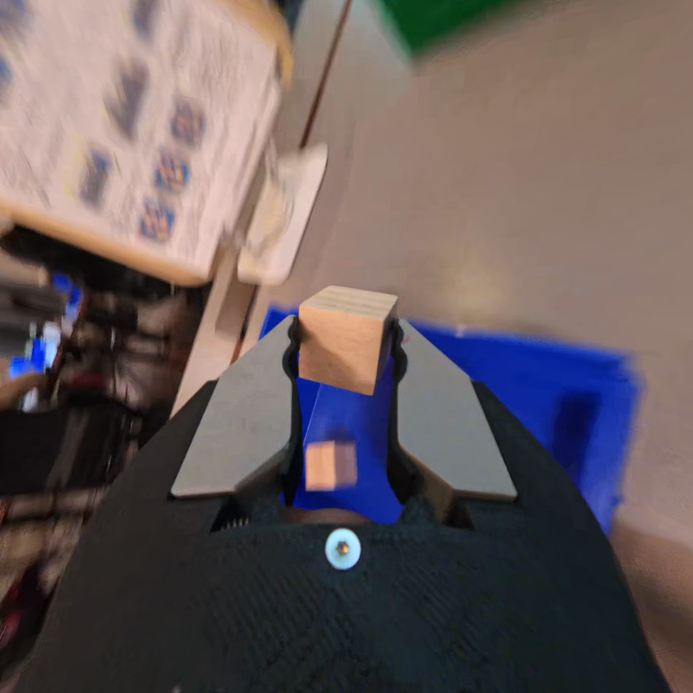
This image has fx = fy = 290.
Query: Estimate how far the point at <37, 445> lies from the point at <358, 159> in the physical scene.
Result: 2018 millimetres
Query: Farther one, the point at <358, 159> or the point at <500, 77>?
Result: the point at <358, 159>
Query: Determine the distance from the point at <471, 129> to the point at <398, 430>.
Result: 385 millimetres
